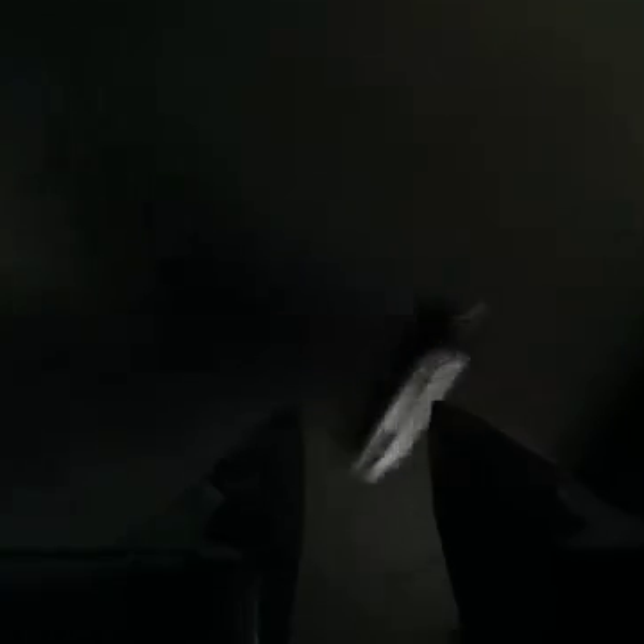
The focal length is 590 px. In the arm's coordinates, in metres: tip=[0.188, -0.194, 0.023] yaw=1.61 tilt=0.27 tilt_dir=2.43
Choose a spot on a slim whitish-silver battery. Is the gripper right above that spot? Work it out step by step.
Slim whitish-silver battery: at (408, 410)
Where the gripper would land: (323, 382)
Gap right in the picture ≈ 0.021 m
Gap up in the picture ≈ -0.007 m
Picture right, in the arm's axes = (cos(yaw), sin(yaw)) = (cos(1.61), sin(1.61)) = (-0.039, 0.999)
Picture up, in the arm's axes = (-sin(yaw), cos(yaw)) = (-0.999, -0.039)
Move = gap right × picture right + gap up × picture up = 0.021 × (-0.039, 0.999) + (-0.007) × (-0.999, -0.039) = (0.006, 0.021) m
New position = tip + move = (0.188, -0.194) + (0.006, 0.021) = (0.194, -0.173) m
Length of the move = √(0.006² + 0.021²) = 0.022 m
Lined up (within 0.02 m)? 0.022 ≥ 0.02, so no
